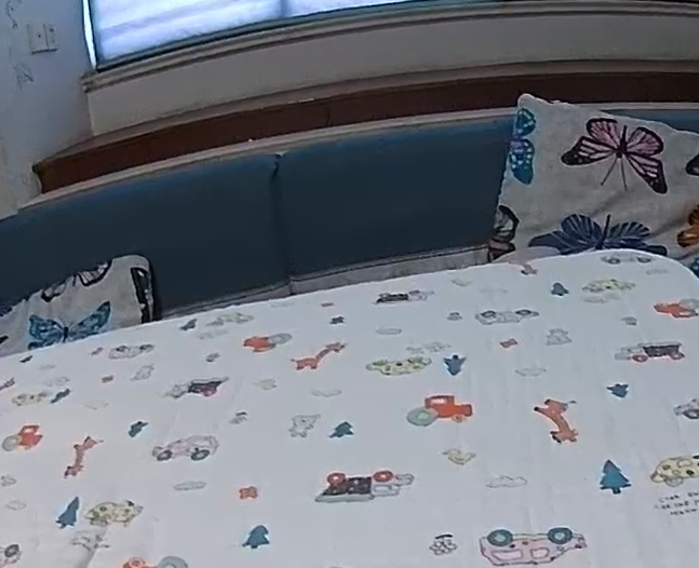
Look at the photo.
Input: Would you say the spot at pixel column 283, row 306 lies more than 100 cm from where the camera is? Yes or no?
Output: no
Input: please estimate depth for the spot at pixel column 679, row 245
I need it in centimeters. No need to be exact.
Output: approximately 117 cm
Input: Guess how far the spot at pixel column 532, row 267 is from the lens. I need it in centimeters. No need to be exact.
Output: approximately 67 cm
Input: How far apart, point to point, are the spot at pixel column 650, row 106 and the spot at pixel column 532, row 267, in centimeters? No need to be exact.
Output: approximately 106 cm
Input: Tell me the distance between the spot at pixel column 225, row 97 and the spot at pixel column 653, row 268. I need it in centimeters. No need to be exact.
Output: approximately 169 cm
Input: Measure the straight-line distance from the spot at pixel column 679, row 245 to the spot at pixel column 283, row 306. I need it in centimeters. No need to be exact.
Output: approximately 85 cm
